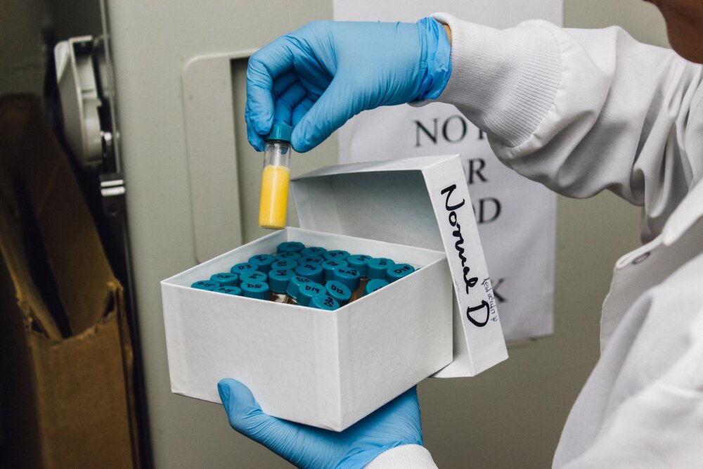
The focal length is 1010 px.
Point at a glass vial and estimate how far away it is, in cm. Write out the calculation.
Pixel: (275, 177)
Edges: (270, 228), (281, 124)
Span in pixels = sqrt((281 - 270)^2 + (228 - 124)^2) = 105 px
Actual span ≈ 5.8 cm
Distance from the camera = focal length * actual span / span in pixels = 1010 * 5.8 / 105 = 55.8 cm
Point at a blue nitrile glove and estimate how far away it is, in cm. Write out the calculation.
Pixel: (342, 75)
Edges: (247, 102), (448, 44)
Span in pixels = sqrt((448 - 247)^2 + (102 - 44)^2) = 209 px
Actual span ≈ 12.3 cm
Distance from the camera = focal length * actual span / span in pixels = 1010 * 12.3 / 209 = 59.4 cm
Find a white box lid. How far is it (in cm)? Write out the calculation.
Pixel: (420, 224)
Edges: (348, 165), (506, 357)
Span in pixels = sqrt((506 - 348)^2 + (357 - 165)^2) = 249 px
Actual span ≈ 14.6 cm
Distance from the camera = focal length * actual span / span in pixels = 1010 * 14.6 / 249 = 59.2 cm
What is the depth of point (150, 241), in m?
0.672
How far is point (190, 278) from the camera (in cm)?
56.3
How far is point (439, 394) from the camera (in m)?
0.786
